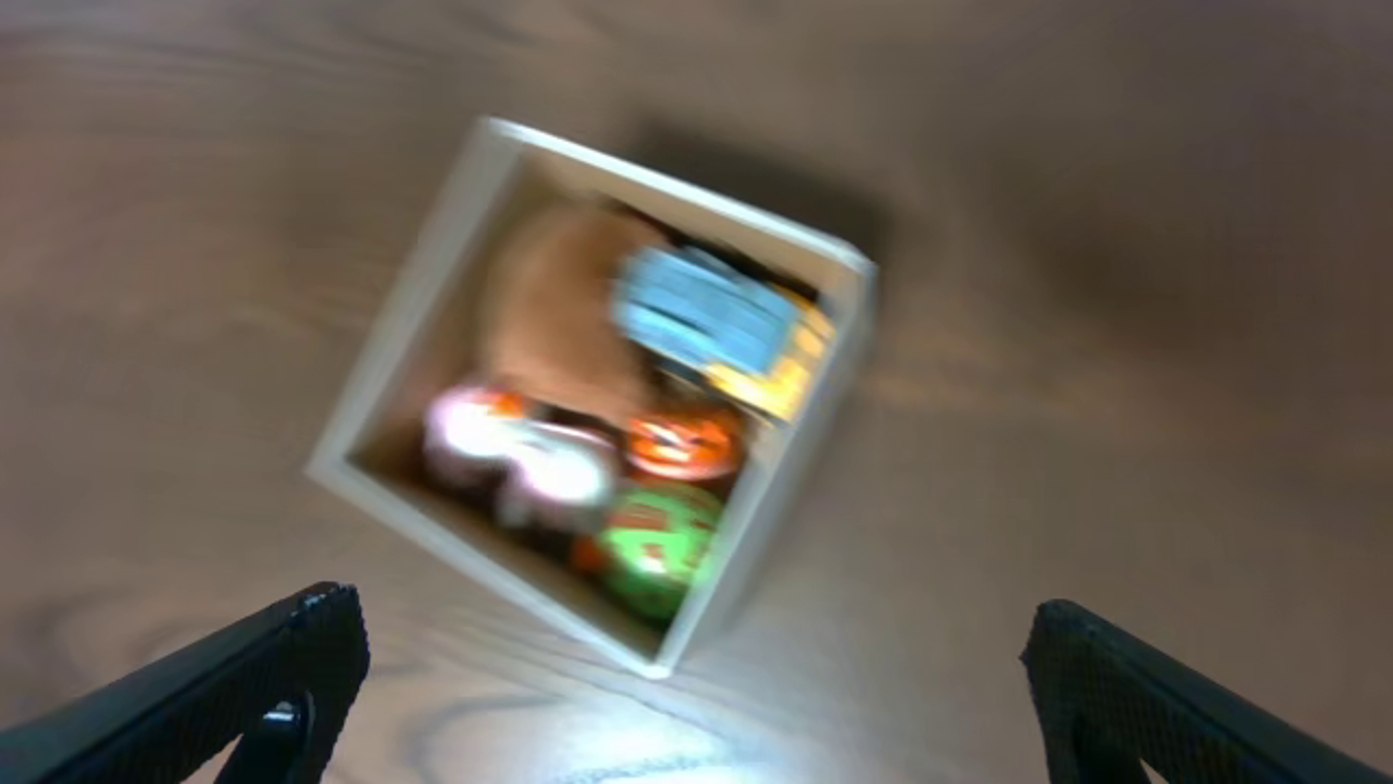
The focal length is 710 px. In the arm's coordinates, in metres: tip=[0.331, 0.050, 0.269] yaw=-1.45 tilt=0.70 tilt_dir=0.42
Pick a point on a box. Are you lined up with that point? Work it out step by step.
Box: pixel (525, 166)
Where the gripper would land, going straight down: (828, 584)
Offset right in the picture: about -0.132 m
Offset up in the picture: about 0.200 m
Picture right, in the arm's axes = (cos(yaw), sin(yaw)) = (cos(-1.45), sin(-1.45)) = (0.121, -0.993)
Picture up, in the arm's axes = (-sin(yaw), cos(yaw)) = (0.993, 0.121)
Move = offset right * picture right + offset up * picture up = -0.132 * (0.121, -0.993) + 0.200 * (0.993, 0.121) = (0.183, 0.155) m
Goal = tip + move = (0.331, 0.050) + (0.183, 0.155) = (0.514, 0.205) m
Distance to move = sqrt(0.183^2 + 0.155^2) = 0.240 m
Lined up (within 0.02 m)? 0.240 >= 0.02, so no
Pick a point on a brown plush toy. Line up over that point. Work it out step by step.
Brown plush toy: pixel (562, 358)
Where the gripper would land, going straight down: (828, 584)
Offset right in the picture: about -0.115 m
Offset up in the picture: about 0.106 m
Picture right, in the arm's axes = (cos(yaw), sin(yaw)) = (cos(-1.45), sin(-1.45)) = (0.121, -0.993)
Picture up, in the arm's axes = (-sin(yaw), cos(yaw)) = (0.993, 0.121)
Move = offset right * picture right + offset up * picture up = -0.115 * (0.121, -0.993) + 0.106 * (0.993, 0.121) = (0.091, 0.127) m
Goal = tip + move = (0.331, 0.050) + (0.091, 0.127) = (0.422, 0.177) m
Distance to move = sqrt(0.091^2 + 0.127^2) = 0.156 m
Already lined up (within 0.02 m)? 0.156 >= 0.02, so no
